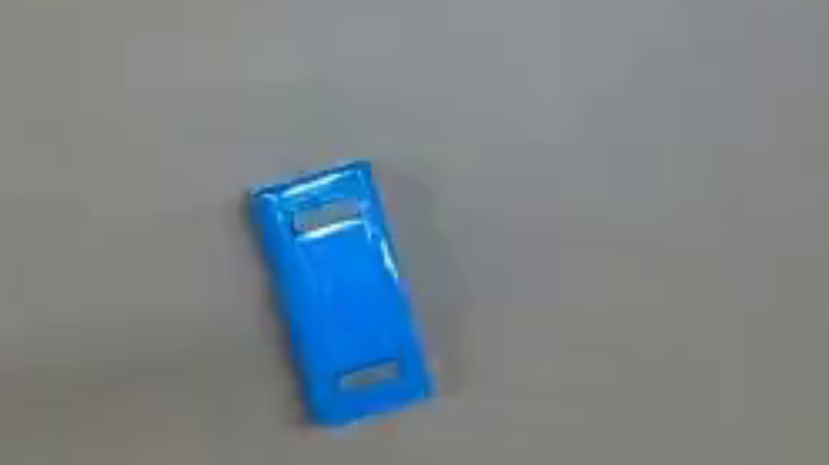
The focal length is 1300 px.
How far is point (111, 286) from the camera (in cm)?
59.2
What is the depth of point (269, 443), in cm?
59.6
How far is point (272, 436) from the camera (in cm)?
59.5
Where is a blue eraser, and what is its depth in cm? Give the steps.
Location: (329, 252)
Opposite edges: (307, 174), (375, 412)
Span in pixels = √((375 - 307)² + (412 - 174)²) = 248 px
Actual span ≈ 10.7 cm
Depth = focal length × actual span / span in pixels = 1300 × 10.7 / 248 = 56.1 cm
